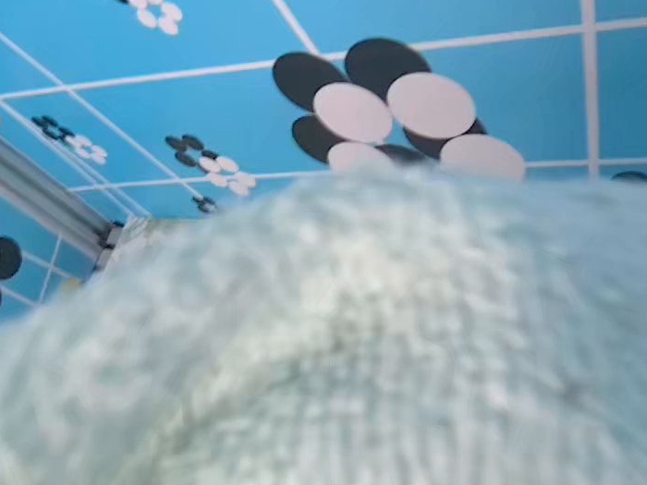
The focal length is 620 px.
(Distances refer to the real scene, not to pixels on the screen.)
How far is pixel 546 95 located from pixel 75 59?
1.110 ft

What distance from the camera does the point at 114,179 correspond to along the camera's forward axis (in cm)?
62.8

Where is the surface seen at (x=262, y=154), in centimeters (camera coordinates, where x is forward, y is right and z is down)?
(50.2, -5.0, -6.4)

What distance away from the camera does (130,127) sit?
532 mm

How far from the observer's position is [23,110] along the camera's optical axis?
56.5cm

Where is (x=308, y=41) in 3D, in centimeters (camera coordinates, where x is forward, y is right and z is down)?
(38.4, -1.1, -11.2)

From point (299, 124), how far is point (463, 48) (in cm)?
13.9

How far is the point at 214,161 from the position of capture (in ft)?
1.749

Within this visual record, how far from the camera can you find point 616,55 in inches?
12.75

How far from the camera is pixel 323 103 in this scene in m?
0.426

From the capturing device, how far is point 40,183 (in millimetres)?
680

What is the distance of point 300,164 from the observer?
0.496 meters

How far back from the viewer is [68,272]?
0.759 metres

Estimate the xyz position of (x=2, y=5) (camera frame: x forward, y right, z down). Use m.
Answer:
(0.446, -0.235, -0.161)
